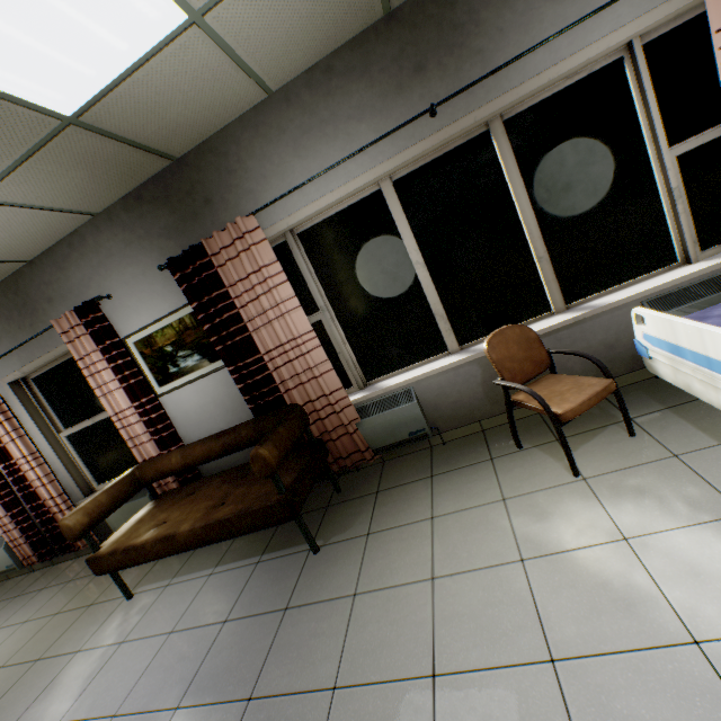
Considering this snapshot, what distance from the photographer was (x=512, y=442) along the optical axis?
9.66 feet

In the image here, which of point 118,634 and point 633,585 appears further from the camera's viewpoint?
point 118,634

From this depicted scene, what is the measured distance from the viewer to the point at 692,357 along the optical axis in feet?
6.22

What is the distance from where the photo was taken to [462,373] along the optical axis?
10.5 feet

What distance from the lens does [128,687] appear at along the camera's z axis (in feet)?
7.52

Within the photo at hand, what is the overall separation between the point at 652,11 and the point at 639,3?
0.33 feet

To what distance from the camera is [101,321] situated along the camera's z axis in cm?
358

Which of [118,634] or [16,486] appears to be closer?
[118,634]

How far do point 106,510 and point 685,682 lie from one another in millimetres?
4041

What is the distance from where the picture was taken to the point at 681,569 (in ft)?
5.06

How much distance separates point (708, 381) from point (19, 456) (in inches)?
250

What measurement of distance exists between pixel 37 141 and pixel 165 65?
36.9 inches

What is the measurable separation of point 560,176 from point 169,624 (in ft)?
14.9

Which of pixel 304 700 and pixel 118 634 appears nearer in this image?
pixel 304 700

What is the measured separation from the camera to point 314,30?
240 centimetres

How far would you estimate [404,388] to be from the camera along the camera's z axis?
3350 millimetres

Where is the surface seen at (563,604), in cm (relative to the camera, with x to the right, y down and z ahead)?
(91, 109, 162)

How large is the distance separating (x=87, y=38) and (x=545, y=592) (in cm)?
347

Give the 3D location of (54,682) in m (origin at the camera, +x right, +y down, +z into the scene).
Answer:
(-2.26, 2.37, 2.66)

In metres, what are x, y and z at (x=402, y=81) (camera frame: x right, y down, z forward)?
(0.31, -2.07, 2.68)

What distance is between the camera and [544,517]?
2.10 meters

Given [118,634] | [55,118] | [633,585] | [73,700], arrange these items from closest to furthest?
[633,585], [55,118], [73,700], [118,634]

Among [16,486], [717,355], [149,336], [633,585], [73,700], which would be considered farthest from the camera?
[16,486]
